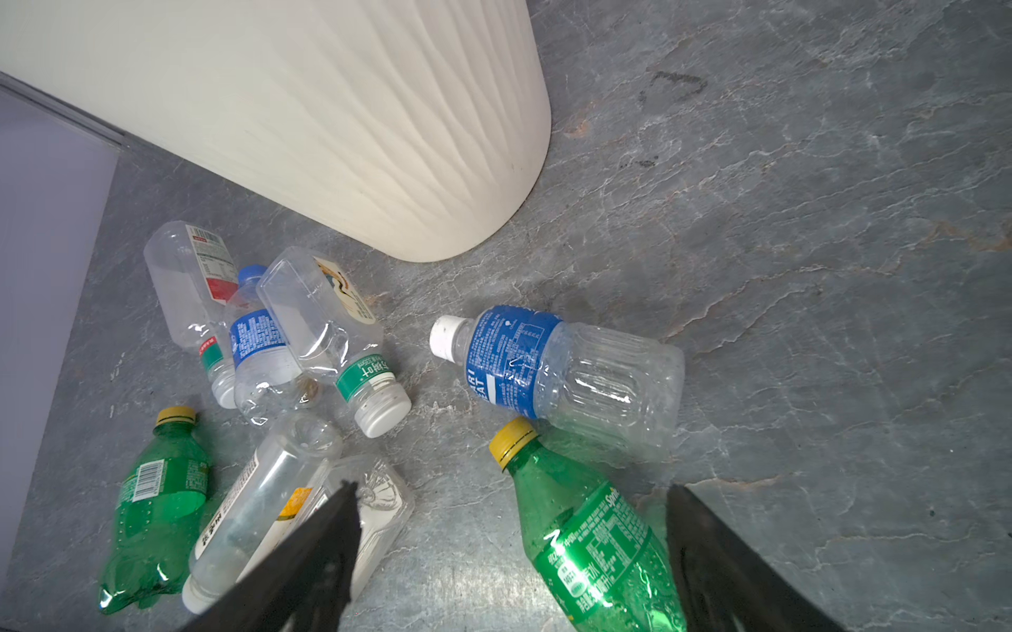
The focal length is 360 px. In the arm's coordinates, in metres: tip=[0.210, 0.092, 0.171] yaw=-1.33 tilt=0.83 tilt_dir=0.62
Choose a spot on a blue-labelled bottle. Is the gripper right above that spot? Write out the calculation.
Blue-labelled bottle: at (546, 372)
Where the gripper would land: (596, 452)
Gap right in the image ~ -0.016 m
Gap up in the image ~ 0.044 m
Image right, in the arm's axes = (cos(yaw), sin(yaw)) = (cos(-1.33), sin(-1.33)) = (0.238, -0.971)
Image up, in the arm's axes = (-sin(yaw), cos(yaw)) = (0.971, 0.238)
Move = gap right * image right + gap up * image up = -0.016 * (0.238, -0.971) + 0.044 * (0.971, 0.238) = (0.039, 0.026) m
New position = tip + move = (0.210, 0.092) + (0.039, 0.026) = (0.249, 0.118) m
Length of the move = sqrt(0.039**2 + 0.026**2) = 0.047 m
Lined up (within 0.02 m)? 0.047 >= 0.02, so no
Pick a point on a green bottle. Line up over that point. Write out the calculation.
Green bottle: at (596, 546)
Where the gripper would land: (596, 452)
Gap right in the image ~ 0.006 m
Gap up in the image ~ -0.035 m
Image right, in the arm's axes = (cos(yaw), sin(yaw)) = (cos(-1.33), sin(-1.33)) = (0.238, -0.971)
Image up, in the arm's axes = (-sin(yaw), cos(yaw)) = (0.971, 0.238)
Move = gap right * image right + gap up * image up = 0.006 * (0.238, -0.971) + (-0.035) * (0.971, 0.238) = (-0.033, -0.014) m
New position = tip + move = (0.210, 0.092) + (-0.033, -0.014) = (0.177, 0.078) m
Length of the move = sqrt((-0.033)**2 + (-0.014)**2) = 0.036 m
Lined up already (within 0.02 m)? 0.036 >= 0.02, so no
